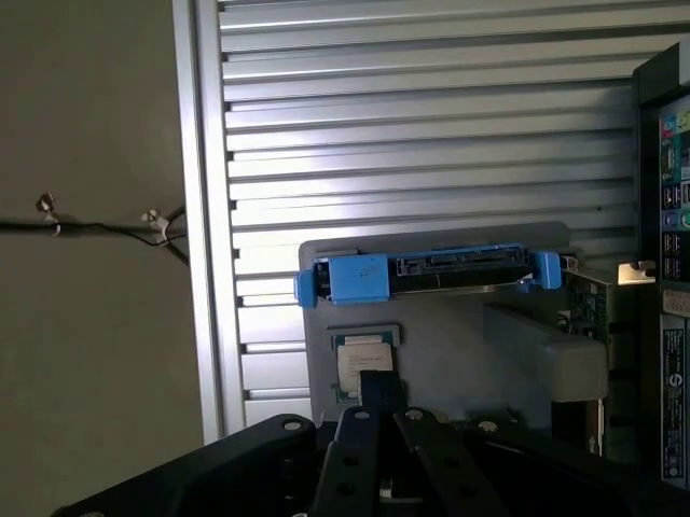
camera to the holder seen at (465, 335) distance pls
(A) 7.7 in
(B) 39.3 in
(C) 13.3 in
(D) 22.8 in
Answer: C
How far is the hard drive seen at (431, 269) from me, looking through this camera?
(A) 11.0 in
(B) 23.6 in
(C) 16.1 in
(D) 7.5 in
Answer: D
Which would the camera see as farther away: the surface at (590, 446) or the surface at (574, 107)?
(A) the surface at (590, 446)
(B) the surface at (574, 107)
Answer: B
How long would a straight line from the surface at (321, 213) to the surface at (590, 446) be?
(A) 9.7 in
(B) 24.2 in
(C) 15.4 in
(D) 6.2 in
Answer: A
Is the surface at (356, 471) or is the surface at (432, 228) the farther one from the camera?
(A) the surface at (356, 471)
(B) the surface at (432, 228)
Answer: B
